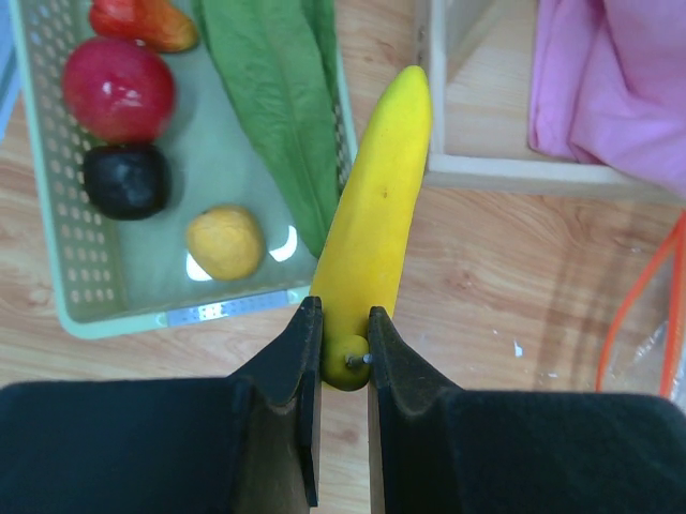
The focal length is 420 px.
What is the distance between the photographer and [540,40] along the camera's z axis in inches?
15.91

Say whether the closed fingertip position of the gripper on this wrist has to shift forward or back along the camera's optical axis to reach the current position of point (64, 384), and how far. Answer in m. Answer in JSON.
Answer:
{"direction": "back", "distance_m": 0.115}

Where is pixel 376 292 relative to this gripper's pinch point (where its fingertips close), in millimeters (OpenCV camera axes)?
(10, -7, -3)

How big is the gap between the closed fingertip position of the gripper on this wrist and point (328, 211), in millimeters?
184

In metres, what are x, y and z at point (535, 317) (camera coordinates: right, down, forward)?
(0.175, 0.054, 0.394)

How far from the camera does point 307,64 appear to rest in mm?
282

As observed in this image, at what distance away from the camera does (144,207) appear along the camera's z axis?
1.017 feet

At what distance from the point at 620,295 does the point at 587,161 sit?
0.443ft

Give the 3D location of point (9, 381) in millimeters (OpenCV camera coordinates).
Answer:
(-273, 97, 332)

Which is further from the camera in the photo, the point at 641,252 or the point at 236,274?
the point at 641,252

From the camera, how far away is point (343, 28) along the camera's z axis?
38.5 centimetres

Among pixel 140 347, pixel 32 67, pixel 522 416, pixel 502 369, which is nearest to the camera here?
pixel 522 416

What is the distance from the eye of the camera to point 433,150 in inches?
13.21

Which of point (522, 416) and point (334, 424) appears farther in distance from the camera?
point (334, 424)

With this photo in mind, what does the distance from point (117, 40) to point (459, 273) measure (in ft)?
1.08

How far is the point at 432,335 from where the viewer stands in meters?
0.38

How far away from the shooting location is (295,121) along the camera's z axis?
290 millimetres

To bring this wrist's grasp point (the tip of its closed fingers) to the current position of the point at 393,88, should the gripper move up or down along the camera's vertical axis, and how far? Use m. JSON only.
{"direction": "up", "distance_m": 0.101}

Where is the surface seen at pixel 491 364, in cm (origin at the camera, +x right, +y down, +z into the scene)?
(13.1, 9.6, 38.5)

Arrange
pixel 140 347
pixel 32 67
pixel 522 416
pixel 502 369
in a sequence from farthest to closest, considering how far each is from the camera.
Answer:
1. pixel 502 369
2. pixel 140 347
3. pixel 32 67
4. pixel 522 416

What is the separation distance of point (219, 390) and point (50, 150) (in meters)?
0.32

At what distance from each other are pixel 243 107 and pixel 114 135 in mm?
99

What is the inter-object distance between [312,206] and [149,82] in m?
0.14

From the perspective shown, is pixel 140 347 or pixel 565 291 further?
pixel 565 291

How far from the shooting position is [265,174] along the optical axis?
36.5 centimetres

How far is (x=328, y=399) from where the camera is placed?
0.36m

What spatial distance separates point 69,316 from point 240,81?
0.19 metres
